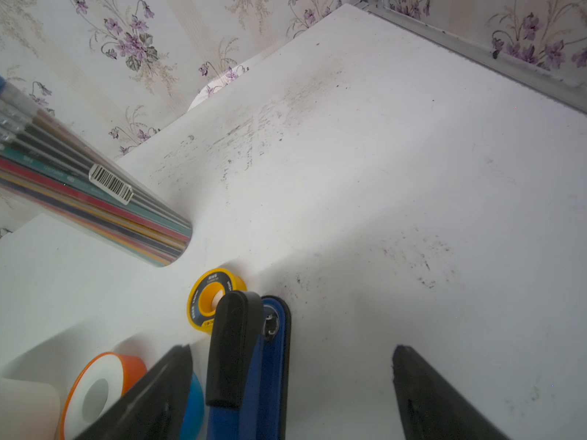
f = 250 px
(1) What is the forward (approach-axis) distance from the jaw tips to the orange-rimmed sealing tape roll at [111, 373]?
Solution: 7.8 cm
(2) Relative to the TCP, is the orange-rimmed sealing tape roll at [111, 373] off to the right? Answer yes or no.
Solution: no
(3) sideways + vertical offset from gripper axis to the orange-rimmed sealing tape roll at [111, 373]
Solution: left by 16.0 cm and down by 13.0 cm
